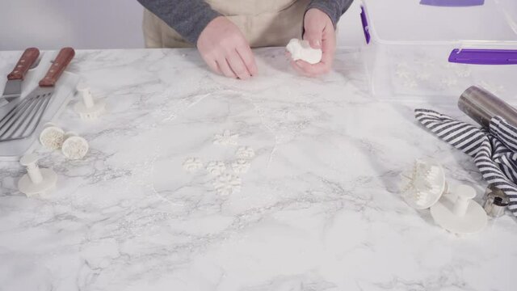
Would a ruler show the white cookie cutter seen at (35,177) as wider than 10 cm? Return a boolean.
false

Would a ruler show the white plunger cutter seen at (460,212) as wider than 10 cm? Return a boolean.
false

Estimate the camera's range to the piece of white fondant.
It's roughly 113.9 cm from the lens.

